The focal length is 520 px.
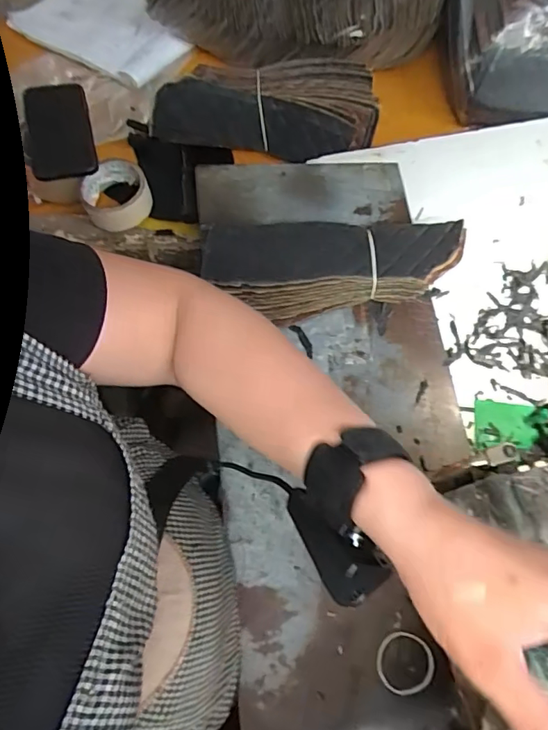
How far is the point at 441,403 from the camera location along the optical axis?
53.8 cm

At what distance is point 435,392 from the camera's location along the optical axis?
0.542m

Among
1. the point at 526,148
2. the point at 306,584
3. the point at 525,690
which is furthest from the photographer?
the point at 526,148

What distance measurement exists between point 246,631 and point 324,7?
739mm

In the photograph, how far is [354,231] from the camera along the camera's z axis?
1.809 feet

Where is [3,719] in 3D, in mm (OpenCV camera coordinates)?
(-102, 134, 201)

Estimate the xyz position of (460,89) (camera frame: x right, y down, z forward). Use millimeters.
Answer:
(252, -372, 690)

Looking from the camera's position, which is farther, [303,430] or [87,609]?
[303,430]

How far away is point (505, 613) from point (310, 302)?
37.6cm

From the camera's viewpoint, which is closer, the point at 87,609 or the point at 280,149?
the point at 87,609

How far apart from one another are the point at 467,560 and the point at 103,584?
16.5 cm

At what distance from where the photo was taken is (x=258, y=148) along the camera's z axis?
70.2cm

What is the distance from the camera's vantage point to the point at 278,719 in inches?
16.94

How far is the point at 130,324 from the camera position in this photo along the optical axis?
321 millimetres

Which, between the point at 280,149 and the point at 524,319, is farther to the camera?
the point at 280,149

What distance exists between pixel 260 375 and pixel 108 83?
650 mm

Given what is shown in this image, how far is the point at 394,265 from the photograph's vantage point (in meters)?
0.553

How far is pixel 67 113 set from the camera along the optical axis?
2.119 ft

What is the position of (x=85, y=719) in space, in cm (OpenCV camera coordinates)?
(-7.9, 14.8, 22.0)

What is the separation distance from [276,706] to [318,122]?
24.97 inches

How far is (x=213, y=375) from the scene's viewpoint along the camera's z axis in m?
0.339

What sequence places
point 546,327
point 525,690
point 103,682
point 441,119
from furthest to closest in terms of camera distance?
point 441,119, point 546,327, point 103,682, point 525,690

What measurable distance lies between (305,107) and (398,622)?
59.1 centimetres
